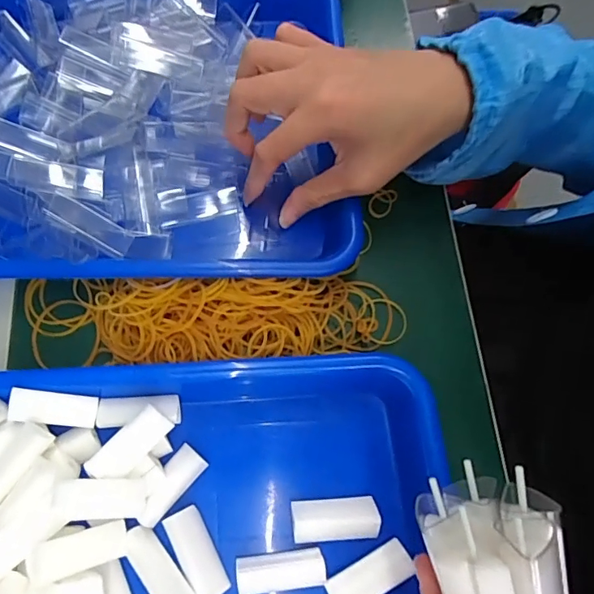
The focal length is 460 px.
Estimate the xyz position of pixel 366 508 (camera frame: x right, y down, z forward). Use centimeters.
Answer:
(3.6, 11.4, 24.6)

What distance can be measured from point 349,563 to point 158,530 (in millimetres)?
103

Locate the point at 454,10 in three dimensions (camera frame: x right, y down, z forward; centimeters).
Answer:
(22.4, -41.9, 73.4)

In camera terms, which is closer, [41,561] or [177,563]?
[41,561]

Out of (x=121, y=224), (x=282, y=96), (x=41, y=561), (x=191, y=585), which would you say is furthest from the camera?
(x=121, y=224)

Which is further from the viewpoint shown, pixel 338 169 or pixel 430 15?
pixel 430 15

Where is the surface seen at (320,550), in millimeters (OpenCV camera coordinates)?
(11, 135, 239)

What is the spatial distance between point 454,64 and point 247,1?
190mm

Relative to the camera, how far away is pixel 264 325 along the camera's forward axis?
10.71 inches

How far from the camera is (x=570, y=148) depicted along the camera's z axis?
342mm

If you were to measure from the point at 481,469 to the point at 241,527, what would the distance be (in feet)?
0.472

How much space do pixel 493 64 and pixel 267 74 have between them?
12.0 centimetres

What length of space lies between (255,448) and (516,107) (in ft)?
0.788

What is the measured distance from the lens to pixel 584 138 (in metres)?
0.337

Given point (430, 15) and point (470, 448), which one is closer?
point (470, 448)

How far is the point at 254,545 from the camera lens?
9.48 inches

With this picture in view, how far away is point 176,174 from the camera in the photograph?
308mm

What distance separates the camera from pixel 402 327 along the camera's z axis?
0.306 metres

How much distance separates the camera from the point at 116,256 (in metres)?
0.269

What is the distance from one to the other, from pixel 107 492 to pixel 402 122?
249 millimetres

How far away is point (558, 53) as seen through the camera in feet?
0.906

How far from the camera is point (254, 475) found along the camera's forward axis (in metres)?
0.258

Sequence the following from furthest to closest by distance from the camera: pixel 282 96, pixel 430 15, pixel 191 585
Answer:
1. pixel 430 15
2. pixel 282 96
3. pixel 191 585
